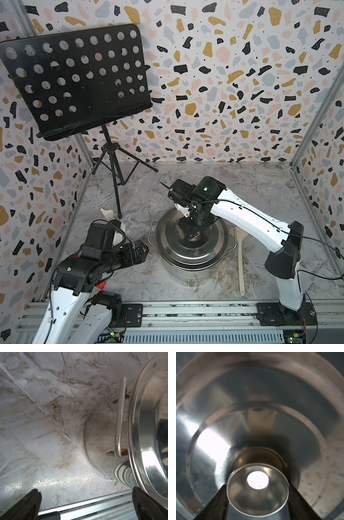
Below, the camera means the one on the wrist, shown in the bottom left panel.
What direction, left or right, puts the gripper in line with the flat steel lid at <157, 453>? Right.
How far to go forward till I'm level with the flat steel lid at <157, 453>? About 4.8 centimetres.
